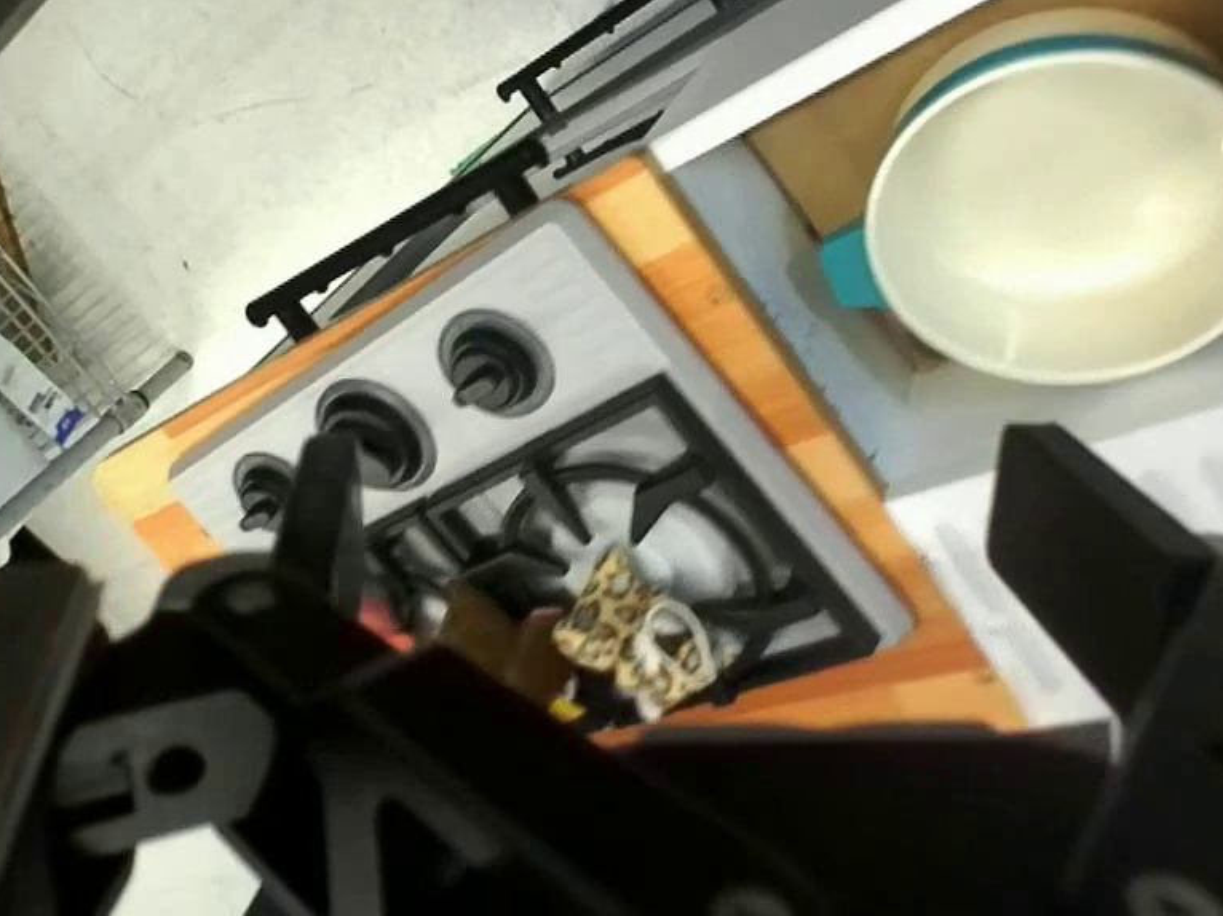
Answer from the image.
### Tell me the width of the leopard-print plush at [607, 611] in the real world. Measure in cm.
4.2cm.

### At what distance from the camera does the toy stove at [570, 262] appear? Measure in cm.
42.9cm.

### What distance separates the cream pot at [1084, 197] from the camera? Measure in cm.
43.1cm.

